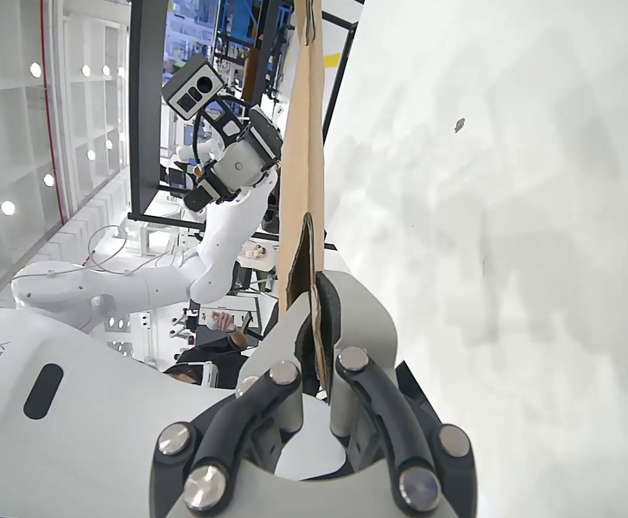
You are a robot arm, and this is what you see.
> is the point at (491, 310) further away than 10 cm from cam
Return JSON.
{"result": true}
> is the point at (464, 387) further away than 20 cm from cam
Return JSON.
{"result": true}
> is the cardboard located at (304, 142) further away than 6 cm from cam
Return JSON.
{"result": true}
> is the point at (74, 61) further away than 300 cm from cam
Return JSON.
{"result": true}
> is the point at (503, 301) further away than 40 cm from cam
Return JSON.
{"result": false}
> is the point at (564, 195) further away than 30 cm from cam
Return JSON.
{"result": false}
